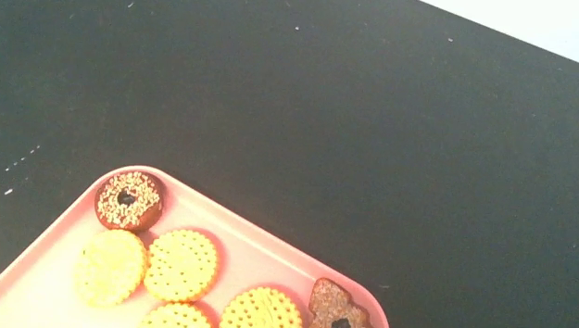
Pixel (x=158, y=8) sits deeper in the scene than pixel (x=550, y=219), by 4.4 inches.
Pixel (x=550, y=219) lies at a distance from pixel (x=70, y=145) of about 14.4 inches.
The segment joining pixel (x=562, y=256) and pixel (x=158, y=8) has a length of 16.3 inches.
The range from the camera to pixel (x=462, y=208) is 11.7 inches.
